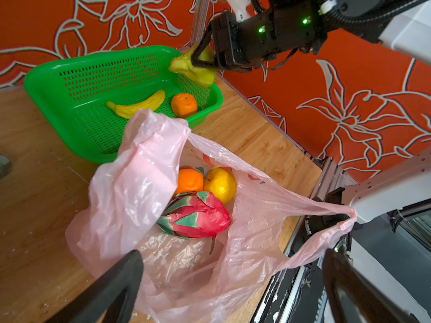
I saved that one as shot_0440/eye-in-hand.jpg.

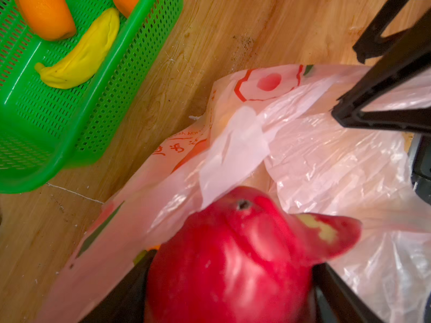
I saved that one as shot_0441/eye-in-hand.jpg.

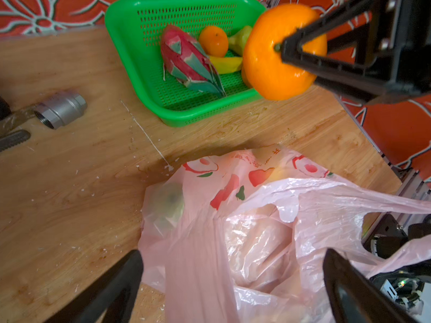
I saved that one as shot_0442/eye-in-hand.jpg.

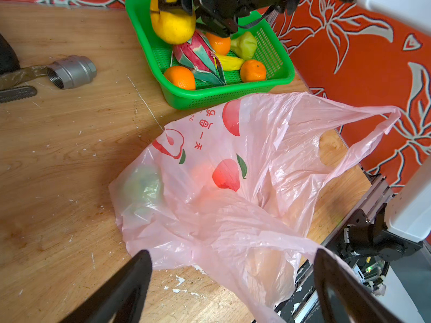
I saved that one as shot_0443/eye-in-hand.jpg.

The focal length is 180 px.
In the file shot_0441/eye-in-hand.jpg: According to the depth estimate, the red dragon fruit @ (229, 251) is 2.6 in from the camera.
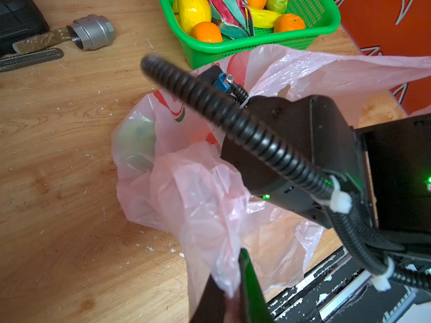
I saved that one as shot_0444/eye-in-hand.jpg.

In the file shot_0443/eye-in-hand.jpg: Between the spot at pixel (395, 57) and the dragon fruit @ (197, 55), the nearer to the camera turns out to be the dragon fruit @ (197, 55).
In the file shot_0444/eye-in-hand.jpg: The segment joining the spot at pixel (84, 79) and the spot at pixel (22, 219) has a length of 8.8 in.
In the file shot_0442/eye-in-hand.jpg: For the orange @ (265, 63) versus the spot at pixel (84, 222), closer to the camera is the orange @ (265, 63).
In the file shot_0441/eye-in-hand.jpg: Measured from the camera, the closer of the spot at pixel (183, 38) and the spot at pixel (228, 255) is the spot at pixel (228, 255).
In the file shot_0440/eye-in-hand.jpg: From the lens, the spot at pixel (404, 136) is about 19.7 in away.
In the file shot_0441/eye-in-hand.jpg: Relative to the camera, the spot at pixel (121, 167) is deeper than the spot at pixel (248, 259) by 8.6 in.
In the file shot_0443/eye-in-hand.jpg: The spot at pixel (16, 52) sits 13.9 in from the camera.
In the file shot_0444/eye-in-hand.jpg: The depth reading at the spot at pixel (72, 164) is 11.7 in.
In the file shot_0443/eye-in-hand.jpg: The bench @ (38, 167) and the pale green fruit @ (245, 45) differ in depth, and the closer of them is the bench.
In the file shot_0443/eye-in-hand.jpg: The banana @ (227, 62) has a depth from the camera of 19.3 in.
